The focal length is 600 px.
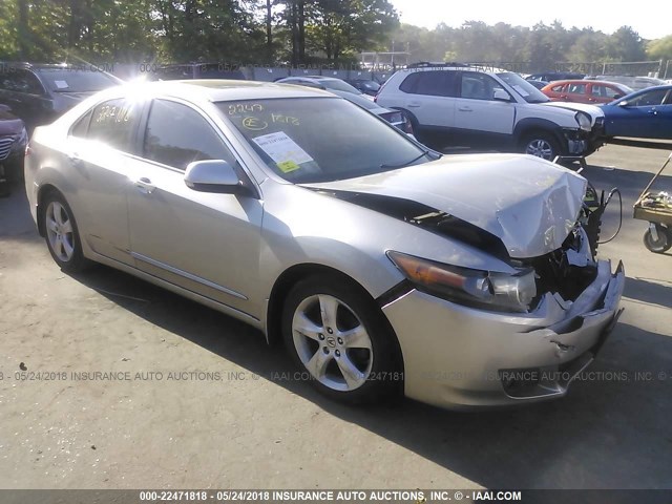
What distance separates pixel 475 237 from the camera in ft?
9.25

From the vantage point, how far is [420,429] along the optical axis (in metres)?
2.96

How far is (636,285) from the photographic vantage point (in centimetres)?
489

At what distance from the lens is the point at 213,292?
3586 millimetres

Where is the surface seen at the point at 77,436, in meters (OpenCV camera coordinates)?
(-1.27, 0.90, 2.92)

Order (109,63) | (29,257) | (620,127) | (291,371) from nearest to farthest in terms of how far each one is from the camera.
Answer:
(291,371) < (29,257) < (620,127) < (109,63)

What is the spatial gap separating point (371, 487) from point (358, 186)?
1523 mm

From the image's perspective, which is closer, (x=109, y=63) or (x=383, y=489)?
(x=383, y=489)

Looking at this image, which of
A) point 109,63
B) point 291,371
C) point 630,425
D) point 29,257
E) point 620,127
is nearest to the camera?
point 630,425

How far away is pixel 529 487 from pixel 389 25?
42932mm

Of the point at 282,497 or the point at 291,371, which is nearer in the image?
the point at 282,497

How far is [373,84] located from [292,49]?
654 inches

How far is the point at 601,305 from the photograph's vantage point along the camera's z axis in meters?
3.11

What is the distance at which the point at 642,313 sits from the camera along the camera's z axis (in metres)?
4.31

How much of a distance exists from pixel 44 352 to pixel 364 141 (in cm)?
247

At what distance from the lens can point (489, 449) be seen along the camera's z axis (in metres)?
2.82

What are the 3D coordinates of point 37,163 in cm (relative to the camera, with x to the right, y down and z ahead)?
(-248, -74, 494)

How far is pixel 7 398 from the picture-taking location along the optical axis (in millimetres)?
3242

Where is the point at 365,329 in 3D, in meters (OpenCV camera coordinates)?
(0.14, 0.37, 2.86)

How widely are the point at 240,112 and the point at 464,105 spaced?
8050 millimetres

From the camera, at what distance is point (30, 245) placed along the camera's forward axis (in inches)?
232

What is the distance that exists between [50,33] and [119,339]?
812 inches
